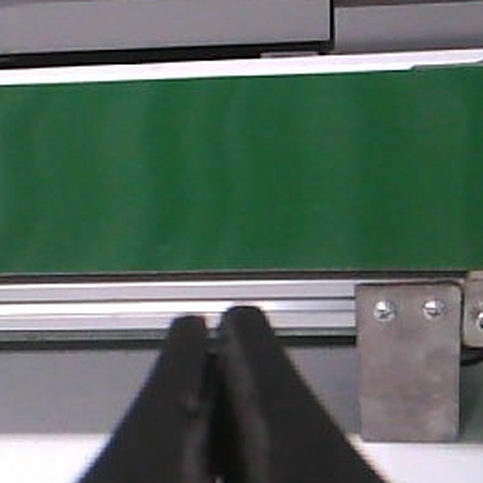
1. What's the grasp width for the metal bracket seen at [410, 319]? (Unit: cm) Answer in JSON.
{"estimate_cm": 3.3}
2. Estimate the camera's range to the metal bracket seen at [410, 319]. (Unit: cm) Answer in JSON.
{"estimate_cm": 29.9}
